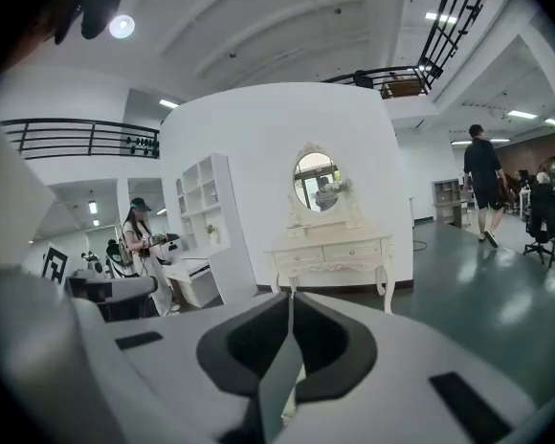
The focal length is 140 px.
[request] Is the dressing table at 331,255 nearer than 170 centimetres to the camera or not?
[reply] yes
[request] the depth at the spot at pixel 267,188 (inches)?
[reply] 63.4
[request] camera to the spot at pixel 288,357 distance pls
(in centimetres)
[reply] 84.5
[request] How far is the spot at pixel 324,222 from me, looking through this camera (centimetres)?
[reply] 132.3
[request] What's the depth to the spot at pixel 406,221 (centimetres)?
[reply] 104.4
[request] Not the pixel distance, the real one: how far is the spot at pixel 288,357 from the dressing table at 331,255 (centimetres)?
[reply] 84.4
